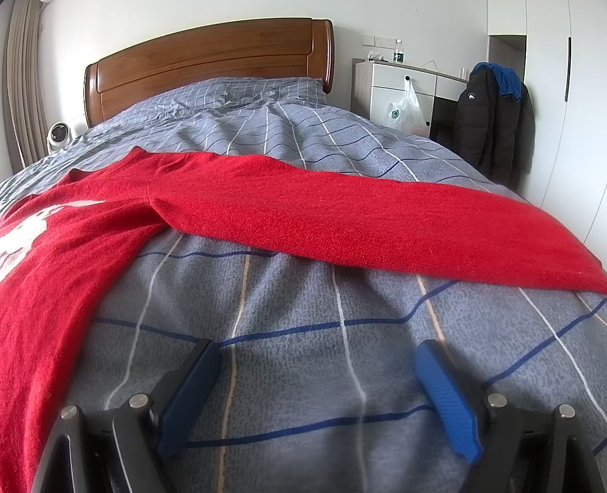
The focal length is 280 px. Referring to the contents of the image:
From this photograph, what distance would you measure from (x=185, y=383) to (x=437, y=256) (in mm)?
120

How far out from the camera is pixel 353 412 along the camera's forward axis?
81 millimetres

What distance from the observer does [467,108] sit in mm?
1311

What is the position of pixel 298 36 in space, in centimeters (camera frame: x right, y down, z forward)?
(-5.1, -141.9, 145.2)

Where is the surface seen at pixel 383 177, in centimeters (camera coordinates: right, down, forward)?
(7.4, -6.6, 24.6)

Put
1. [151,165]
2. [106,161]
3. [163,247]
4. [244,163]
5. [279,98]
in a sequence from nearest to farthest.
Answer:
[163,247] → [244,163] → [151,165] → [106,161] → [279,98]

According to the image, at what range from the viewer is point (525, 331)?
0.085 metres

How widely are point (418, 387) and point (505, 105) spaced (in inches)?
74.85

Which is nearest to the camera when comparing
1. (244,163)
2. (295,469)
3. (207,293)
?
(295,469)

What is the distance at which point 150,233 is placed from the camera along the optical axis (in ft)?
0.552

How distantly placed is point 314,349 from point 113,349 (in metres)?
0.091

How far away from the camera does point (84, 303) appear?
0.107 m

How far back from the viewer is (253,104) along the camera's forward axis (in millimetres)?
1171

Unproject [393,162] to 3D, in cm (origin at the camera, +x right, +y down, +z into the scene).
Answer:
(9.1, -8.7, 26.2)

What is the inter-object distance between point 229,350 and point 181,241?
89 millimetres

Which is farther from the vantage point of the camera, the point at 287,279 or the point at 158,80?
the point at 158,80

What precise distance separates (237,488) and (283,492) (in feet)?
0.049

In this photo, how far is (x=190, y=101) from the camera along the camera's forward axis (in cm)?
119.3

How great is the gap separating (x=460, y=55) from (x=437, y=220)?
2.403m

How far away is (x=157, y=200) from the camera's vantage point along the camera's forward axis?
179 millimetres

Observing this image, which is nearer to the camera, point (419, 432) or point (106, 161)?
point (419, 432)

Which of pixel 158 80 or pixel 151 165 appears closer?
pixel 151 165

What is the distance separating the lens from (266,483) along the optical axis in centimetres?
6.0
